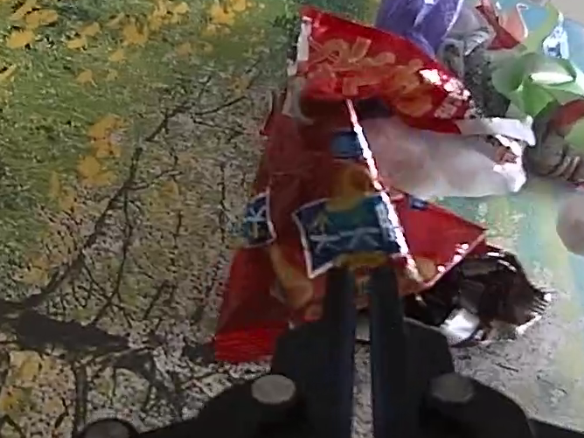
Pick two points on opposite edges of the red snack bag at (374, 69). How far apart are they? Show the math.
Physical span ≈ 7.1 cm
Endpoints: (296, 51), (467, 91)
Span in the image = √((467 − 296)² + (91 − 51)²) = 176 px
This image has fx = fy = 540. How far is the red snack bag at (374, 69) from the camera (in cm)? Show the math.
Distance from the camera = focal length × physical span / span in the image = 540 × 7.1 / 176 = 21.8 cm
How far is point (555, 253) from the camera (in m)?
0.248
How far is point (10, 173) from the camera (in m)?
0.166
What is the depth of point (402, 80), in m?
0.211
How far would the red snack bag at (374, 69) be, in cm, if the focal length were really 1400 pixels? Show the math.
Distance from the camera = focal length × physical span / span in the image = 1400 × 7.1 / 176 = 56.5 cm
